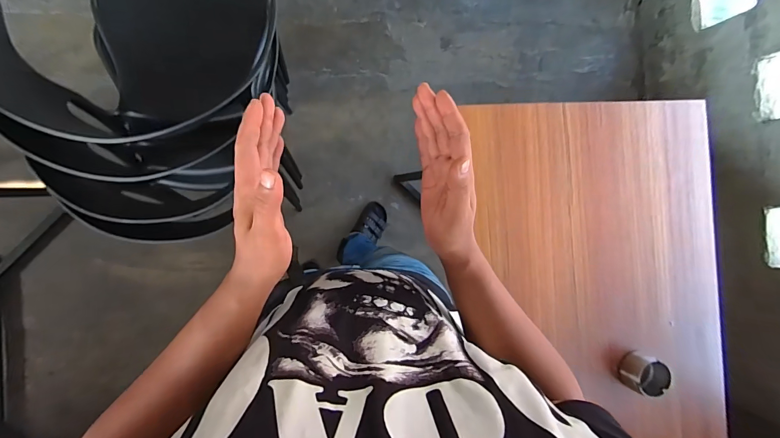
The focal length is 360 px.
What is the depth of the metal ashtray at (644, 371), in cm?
77.9
